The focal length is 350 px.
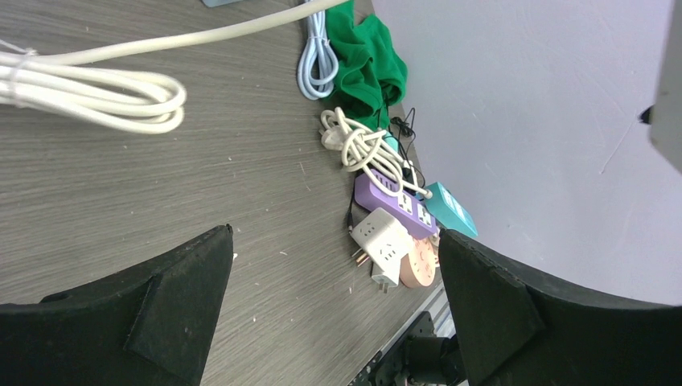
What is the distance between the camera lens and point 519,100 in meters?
0.66

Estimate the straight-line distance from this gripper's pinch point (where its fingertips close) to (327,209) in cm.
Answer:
31.1

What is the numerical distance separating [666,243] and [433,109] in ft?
1.53

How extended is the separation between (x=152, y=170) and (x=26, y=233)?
94mm

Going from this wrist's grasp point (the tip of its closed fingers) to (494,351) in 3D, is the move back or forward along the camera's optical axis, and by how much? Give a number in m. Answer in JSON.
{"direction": "back", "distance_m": 0.052}

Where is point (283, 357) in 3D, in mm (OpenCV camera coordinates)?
(-57, 163, 348)

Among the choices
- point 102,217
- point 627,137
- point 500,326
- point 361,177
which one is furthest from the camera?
point 627,137

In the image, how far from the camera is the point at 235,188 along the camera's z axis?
0.35 metres

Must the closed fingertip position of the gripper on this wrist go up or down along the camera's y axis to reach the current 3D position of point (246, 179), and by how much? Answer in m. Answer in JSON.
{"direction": "up", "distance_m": 0.034}

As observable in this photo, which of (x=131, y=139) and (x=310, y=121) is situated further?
(x=310, y=121)

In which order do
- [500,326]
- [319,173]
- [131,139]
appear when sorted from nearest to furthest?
1. [500,326]
2. [131,139]
3. [319,173]

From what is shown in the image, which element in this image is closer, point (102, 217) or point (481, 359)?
point (481, 359)

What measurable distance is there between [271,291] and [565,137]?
58.9 cm

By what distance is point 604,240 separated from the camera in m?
0.62

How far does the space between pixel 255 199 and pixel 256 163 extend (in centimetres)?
4.1

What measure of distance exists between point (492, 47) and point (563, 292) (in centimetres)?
70.9

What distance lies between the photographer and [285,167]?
41.5 centimetres

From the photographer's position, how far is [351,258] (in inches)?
18.71

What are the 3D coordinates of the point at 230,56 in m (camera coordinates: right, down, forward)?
(-0.123, -0.154, 0.385)

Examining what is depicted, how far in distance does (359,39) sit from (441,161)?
343 millimetres

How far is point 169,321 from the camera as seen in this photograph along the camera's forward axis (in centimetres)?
9.5

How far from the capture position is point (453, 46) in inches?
27.86

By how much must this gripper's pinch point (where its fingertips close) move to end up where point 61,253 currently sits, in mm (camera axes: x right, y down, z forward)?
(-181, 21, 76)

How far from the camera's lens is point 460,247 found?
124mm

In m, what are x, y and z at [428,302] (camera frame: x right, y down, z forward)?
(0.159, 0.195, 0.629)

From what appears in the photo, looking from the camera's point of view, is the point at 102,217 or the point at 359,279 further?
the point at 359,279

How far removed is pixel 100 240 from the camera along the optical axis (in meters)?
0.25
